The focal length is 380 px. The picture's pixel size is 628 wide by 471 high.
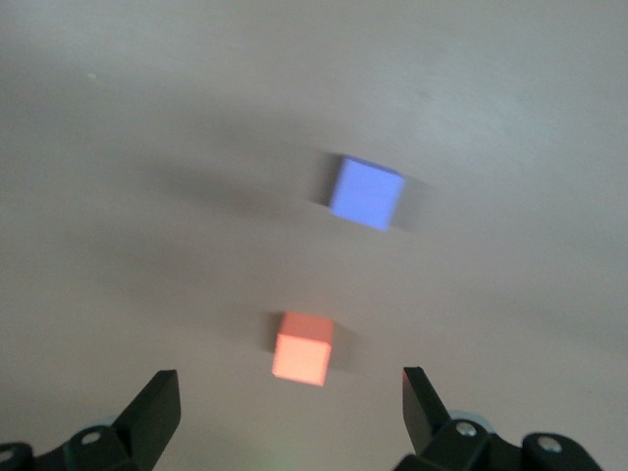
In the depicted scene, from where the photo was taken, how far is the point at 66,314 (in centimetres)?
53.8

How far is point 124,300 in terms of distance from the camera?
0.524m

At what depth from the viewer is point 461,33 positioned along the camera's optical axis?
0.391 m

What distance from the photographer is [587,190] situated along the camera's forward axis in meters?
0.430

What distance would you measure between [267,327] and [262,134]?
255 mm

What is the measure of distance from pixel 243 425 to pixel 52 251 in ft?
1.216

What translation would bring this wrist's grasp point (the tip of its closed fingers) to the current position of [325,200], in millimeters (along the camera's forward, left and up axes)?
(294, -21, 104)

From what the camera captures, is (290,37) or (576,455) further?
(290,37)

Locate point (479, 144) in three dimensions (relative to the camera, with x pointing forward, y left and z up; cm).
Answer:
(42.4, -18.3, 10.4)

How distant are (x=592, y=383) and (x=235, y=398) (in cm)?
49.7

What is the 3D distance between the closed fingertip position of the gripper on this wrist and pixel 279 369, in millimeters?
322

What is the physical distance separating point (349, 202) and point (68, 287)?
0.414 m

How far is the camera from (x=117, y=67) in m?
0.427

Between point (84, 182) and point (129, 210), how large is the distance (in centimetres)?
6.4

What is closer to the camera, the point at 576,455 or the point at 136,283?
the point at 576,455

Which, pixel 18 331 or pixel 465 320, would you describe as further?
pixel 18 331

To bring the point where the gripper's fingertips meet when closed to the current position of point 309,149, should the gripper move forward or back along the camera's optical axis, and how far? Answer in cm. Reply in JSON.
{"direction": "forward", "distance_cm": 27.7}

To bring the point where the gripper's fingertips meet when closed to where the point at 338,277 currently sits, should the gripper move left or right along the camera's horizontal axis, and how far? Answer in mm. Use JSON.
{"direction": "right", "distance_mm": 38}

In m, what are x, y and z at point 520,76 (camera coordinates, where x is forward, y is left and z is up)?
(0.399, -0.216, 0.171)

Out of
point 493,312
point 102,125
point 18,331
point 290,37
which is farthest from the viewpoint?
point 18,331

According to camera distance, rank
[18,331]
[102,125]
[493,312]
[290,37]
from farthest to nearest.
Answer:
[18,331], [493,312], [102,125], [290,37]

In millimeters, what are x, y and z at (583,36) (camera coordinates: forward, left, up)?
(383, -271, 204)

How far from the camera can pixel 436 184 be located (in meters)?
0.442

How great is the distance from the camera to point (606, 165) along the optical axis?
0.420 m

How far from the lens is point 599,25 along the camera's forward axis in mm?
379

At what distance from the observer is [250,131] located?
439 mm

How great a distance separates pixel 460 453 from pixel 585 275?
471mm
